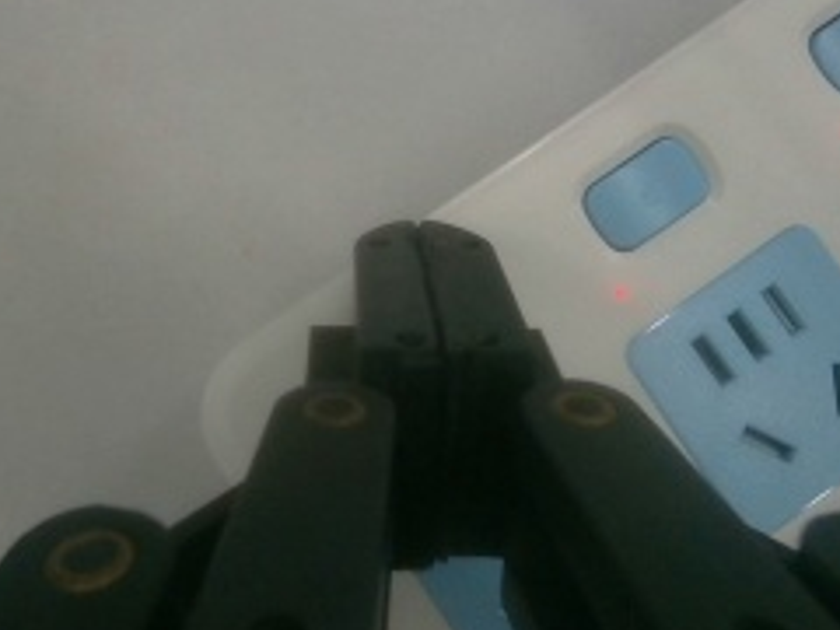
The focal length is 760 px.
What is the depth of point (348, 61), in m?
0.143
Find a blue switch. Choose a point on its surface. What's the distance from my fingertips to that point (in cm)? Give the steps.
Where the fingertips would meet: pixel (408, 278), depth ≈ 11.2 cm
Blue switch: pixel (649, 187), depth ≈ 11.2 cm
Forward = object depth - fingertip depth = 11.2 - 11.2 = 0.0 cm
Right of the fingertips ≈ 3.5 cm
Down from the fingertips ≈ -1.3 cm
Distance = √(forward² + right² + down²) = √(0.0² + 3.5² + (-1.3)²) = 3.7 cm
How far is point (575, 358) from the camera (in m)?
0.110
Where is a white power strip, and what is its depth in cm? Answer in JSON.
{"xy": [813, 236], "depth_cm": 11.1}
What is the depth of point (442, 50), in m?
0.143
